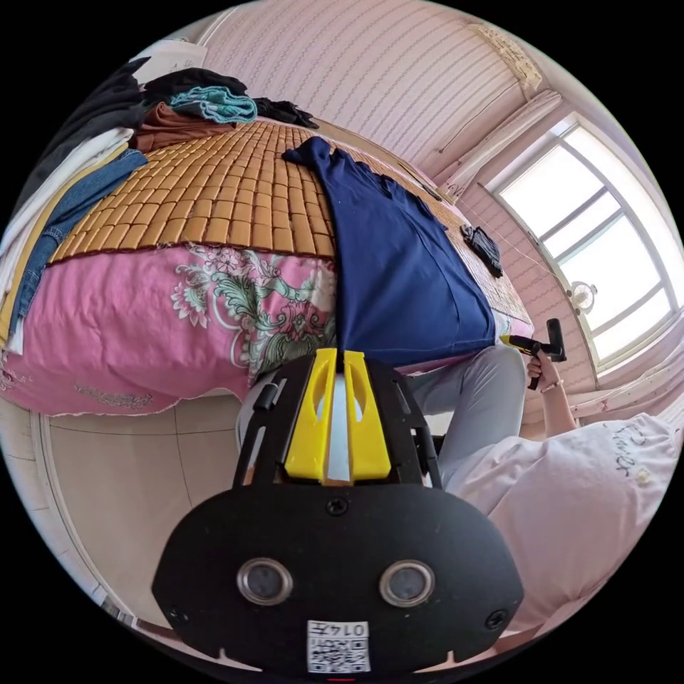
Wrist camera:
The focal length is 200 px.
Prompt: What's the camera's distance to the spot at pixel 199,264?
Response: 16.8 cm

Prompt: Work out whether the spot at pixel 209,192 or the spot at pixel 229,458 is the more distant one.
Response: the spot at pixel 229,458

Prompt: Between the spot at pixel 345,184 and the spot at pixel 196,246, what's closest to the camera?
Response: the spot at pixel 196,246

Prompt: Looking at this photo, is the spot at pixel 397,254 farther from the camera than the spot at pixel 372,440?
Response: yes

